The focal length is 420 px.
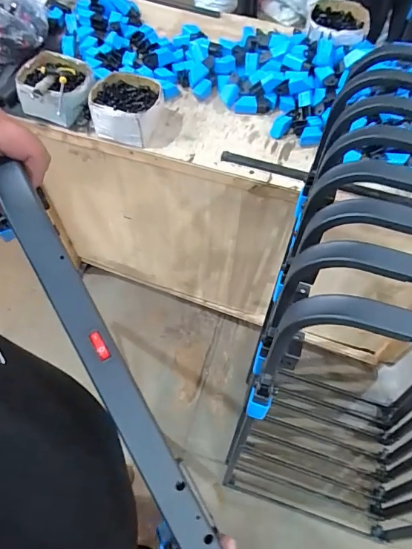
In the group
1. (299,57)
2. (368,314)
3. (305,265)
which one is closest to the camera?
(368,314)

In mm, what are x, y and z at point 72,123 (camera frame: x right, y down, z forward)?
(-318, -359, 1003)

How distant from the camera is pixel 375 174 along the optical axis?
0.488 metres

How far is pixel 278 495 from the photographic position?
47.80 inches

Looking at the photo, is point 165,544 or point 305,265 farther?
point 165,544

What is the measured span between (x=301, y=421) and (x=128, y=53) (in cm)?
119.4

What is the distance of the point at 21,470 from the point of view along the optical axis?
0.279 m

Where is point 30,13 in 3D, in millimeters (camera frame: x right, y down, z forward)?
(-488, -726, 1185)

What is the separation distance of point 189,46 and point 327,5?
0.370 m

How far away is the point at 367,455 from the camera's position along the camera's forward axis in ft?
4.155

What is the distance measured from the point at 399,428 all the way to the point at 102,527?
1.165m

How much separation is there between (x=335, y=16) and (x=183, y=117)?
501 mm

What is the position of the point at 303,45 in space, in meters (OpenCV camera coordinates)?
(0.236, -0.554, 1.022)

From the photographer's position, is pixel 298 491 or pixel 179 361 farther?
pixel 179 361

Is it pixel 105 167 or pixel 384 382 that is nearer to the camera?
pixel 105 167

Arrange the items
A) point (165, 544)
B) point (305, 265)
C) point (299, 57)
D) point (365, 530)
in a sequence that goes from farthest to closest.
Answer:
point (365, 530), point (299, 57), point (165, 544), point (305, 265)

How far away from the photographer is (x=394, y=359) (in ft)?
4.336

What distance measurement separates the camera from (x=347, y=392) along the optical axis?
1.371 meters

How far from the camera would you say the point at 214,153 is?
0.938 m

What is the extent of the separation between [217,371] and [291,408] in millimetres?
272

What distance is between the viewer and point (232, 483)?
1217 millimetres

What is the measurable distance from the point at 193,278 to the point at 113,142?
55.5 cm

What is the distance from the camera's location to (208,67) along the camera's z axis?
1051 mm
